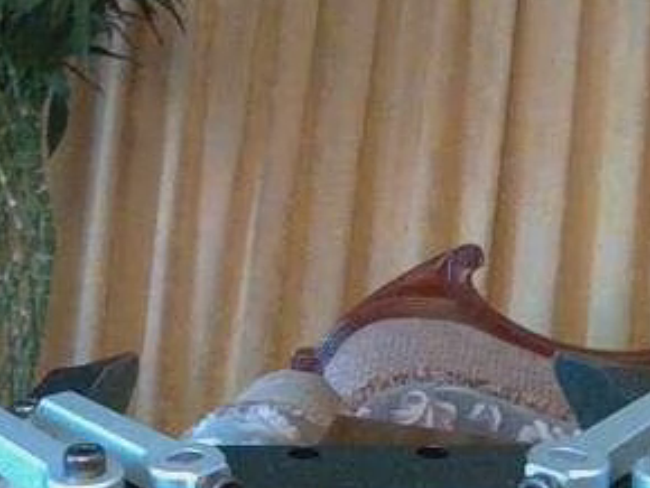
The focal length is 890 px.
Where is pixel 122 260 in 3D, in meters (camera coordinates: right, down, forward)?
(-0.570, 0.044, 2.480)

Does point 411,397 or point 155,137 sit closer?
point 411,397

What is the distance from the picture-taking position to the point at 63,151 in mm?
2483

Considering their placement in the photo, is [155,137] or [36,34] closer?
[36,34]

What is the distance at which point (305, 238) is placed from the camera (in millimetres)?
2423

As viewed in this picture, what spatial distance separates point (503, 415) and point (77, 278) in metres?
1.360

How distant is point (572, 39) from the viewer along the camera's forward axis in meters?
2.270

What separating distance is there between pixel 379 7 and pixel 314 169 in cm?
47.3

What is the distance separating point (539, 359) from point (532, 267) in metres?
0.562

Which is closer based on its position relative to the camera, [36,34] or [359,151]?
[36,34]

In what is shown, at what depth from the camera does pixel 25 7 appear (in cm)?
168.8

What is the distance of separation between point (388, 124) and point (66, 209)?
0.939m

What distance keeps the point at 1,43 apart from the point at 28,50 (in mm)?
54

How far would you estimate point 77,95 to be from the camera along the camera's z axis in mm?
2473

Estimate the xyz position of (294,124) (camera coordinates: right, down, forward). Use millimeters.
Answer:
(-84, -330, 2395)

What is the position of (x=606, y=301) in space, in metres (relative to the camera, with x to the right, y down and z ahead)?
(0.727, 0.144, 2.324)

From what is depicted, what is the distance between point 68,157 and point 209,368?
0.717m

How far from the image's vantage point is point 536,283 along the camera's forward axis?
91.54 inches

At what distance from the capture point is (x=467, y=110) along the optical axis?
7.632 ft

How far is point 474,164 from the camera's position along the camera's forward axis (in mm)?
2327

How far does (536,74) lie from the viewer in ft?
7.526
